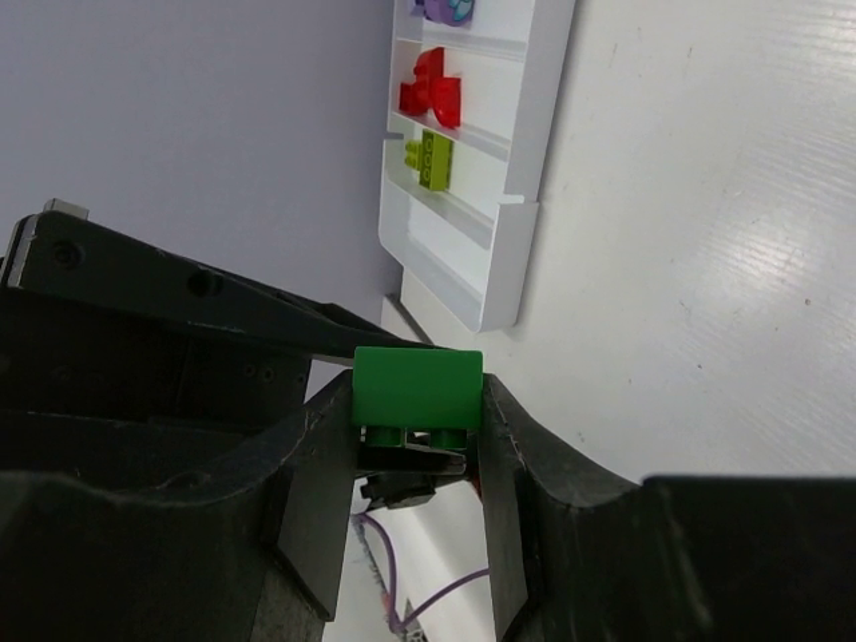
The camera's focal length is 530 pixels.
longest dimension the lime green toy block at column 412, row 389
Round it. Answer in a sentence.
I'd put the lime green toy block at column 412, row 389 at 3 cm.
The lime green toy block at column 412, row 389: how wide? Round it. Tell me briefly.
Somewhere near 2 cm.
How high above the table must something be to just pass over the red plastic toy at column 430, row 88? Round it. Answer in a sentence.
Its top is 3 cm up.
